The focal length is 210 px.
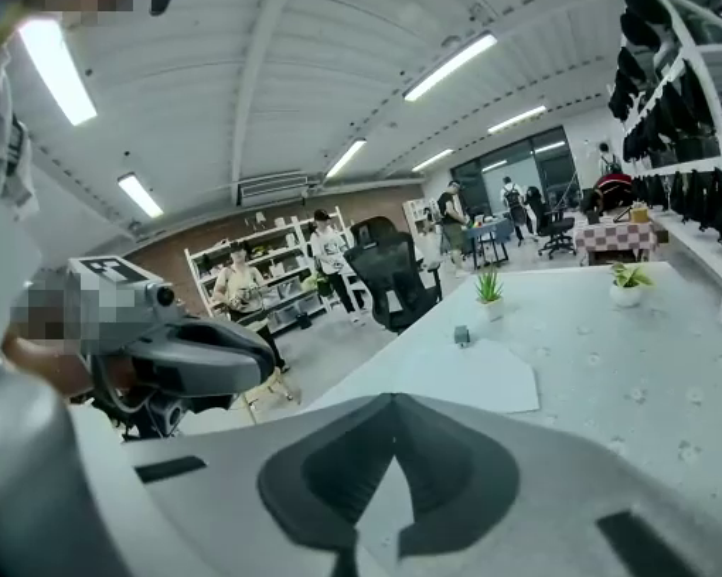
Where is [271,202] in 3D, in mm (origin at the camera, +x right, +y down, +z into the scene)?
(-1940, -1798, 4275)

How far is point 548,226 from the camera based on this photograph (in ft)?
8.06

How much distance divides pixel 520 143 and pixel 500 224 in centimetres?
286.1

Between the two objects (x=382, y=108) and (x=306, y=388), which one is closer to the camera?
(x=306, y=388)

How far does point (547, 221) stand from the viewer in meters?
2.55

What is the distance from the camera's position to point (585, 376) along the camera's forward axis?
17.2 cm

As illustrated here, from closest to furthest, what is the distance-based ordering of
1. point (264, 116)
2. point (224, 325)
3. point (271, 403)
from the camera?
point (224, 325) → point (271, 403) → point (264, 116)

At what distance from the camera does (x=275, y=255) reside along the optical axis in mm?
3928

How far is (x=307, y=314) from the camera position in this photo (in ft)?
13.18

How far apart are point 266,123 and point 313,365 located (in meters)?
3.02

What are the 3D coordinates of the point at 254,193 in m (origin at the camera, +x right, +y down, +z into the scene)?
(-1.989, -1.723, 3.590)

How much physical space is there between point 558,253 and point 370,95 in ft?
12.02

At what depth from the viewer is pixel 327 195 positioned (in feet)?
15.52

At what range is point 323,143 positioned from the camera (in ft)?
10.70

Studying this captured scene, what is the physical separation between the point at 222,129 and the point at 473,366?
3251 mm

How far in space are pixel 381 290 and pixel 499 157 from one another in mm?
5070

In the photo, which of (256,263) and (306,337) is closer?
(306,337)

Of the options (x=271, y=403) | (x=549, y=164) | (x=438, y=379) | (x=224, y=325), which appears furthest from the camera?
(x=549, y=164)

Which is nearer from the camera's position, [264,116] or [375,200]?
[264,116]

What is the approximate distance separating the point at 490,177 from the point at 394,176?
2.43 m

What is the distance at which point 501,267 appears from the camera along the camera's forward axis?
9.730 feet

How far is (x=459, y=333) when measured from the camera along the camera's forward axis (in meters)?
0.35

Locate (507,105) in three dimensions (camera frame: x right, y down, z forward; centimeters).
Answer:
(261.3, -351.2, 265.6)
